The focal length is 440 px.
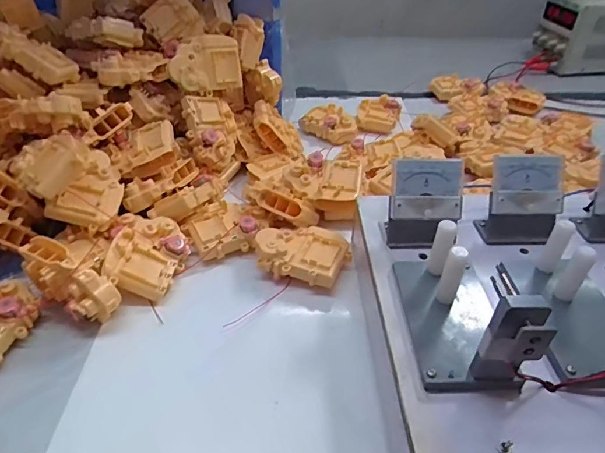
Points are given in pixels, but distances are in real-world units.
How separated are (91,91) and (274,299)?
0.344 metres

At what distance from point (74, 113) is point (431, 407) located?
1.499ft

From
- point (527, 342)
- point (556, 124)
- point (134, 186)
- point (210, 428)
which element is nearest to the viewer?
point (527, 342)

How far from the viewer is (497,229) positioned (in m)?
0.431

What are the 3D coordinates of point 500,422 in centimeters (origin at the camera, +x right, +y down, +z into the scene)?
(12.9, 12.8, 28.7)

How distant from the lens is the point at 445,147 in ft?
2.224

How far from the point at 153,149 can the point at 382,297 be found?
0.324 meters

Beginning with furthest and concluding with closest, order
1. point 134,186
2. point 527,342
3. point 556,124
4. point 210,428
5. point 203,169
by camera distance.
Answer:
point 556,124 > point 203,169 > point 134,186 > point 210,428 > point 527,342

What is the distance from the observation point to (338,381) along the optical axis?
0.385 meters

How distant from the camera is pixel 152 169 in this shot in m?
0.533

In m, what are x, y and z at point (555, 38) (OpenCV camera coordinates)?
(0.619, -0.461, 1.071)

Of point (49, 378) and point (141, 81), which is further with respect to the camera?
point (141, 81)

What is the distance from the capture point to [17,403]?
0.364m

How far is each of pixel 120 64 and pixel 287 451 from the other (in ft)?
1.583

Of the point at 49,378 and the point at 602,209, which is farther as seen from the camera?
the point at 602,209

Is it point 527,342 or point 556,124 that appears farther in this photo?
point 556,124

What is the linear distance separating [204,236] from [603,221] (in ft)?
1.343

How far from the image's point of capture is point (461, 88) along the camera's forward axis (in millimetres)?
890

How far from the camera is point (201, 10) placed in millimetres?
636

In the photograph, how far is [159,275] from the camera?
450 mm

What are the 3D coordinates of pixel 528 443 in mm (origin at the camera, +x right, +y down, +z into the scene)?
(143, 138, 278)

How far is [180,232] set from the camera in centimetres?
49.5

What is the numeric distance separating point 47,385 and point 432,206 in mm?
374
